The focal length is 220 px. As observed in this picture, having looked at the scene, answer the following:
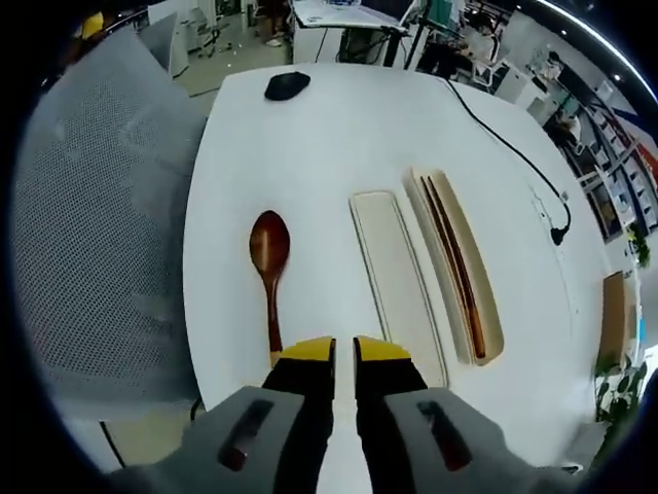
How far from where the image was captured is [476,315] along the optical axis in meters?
0.192

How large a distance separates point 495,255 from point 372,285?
18.2cm

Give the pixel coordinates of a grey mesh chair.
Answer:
(93, 206)

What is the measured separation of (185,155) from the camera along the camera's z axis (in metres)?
0.261

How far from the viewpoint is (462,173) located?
29.2 cm

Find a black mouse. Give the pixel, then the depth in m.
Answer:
[287, 84], 0.300 m

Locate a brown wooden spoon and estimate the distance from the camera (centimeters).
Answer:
(269, 270), 19.1 centimeters

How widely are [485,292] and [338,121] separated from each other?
308mm

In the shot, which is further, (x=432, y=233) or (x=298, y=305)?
(x=432, y=233)

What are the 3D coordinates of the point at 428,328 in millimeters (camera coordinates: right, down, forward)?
(88, 90, 194)

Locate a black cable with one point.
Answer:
(534, 167)

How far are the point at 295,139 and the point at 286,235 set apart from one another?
152 mm

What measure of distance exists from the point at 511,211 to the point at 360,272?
28.6 cm

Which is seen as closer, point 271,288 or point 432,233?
point 271,288

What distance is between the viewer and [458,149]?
1.038 feet

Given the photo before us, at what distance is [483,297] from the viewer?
0.196 meters

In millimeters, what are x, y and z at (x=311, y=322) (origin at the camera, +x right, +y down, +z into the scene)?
(-27, 76, 186)

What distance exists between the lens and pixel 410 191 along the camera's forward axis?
25.7 centimetres

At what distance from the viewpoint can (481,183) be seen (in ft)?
0.955

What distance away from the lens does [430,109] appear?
0.361 metres

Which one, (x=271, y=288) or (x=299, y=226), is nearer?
(x=271, y=288)

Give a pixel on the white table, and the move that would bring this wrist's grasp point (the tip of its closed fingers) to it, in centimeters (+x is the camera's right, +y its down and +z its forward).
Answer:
[339, 133], offset (-1.3, -20.9, 16.2)
